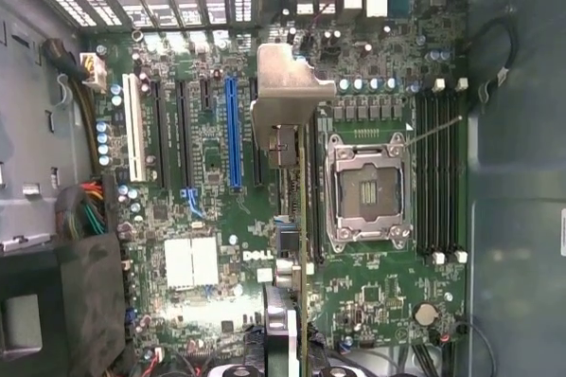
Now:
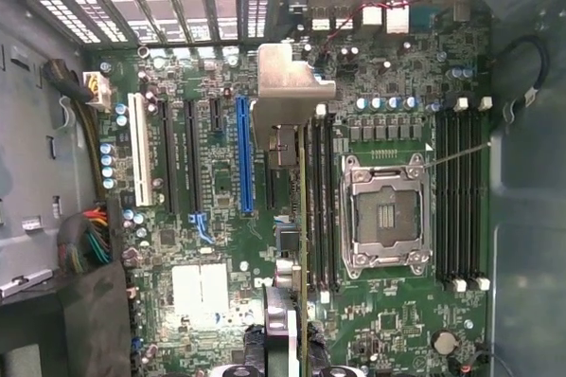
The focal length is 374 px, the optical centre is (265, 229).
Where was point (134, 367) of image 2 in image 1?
[129, 335]
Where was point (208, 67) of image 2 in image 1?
[199, 50]
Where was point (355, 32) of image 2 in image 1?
[338, 17]
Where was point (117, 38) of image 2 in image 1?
[112, 22]
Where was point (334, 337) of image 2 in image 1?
[319, 309]
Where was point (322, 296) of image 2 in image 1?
[307, 268]
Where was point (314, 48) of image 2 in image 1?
[299, 32]
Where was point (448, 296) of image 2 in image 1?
[428, 270]
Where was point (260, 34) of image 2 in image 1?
[247, 18]
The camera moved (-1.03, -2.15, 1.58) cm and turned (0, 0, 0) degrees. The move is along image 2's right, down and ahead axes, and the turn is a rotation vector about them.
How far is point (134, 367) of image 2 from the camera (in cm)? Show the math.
In image 1: (129, 335)
Lens distortion: small
With the camera's turn undone = (129, 335) rotated by (0, 0, 0) degrees = (129, 335)
Shift in y = 335 - 367 = -32 px
Pixels from centre = 335 - 229 = 106 px
Depth = (focal length * move down - pixels from centre * move ahead) / shift = (374 * (-2.15) - 106 * 1.58) / (-32) = (-804.1 - 167.48) / (-32) = -971.58 / (-32) = 30.4 cm
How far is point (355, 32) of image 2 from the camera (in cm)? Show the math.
In image 1: (338, 17)
Lens distortion: small
With the camera's turn undone = (338, 17) rotated by (0, 0, 0) degrees = (338, 17)
Shift in x = 338 - 355 = -17 px
Pixels from centre = 338 - 265 = 73 px
Depth = (focal length * move right - pixels from centre * move ahead) / shift = (374 * (-1.03) - 73 * 1.58) / (-17) = (-385.22 - 115.34) / (-17) = -500.56 / (-17) = 29.4 cm
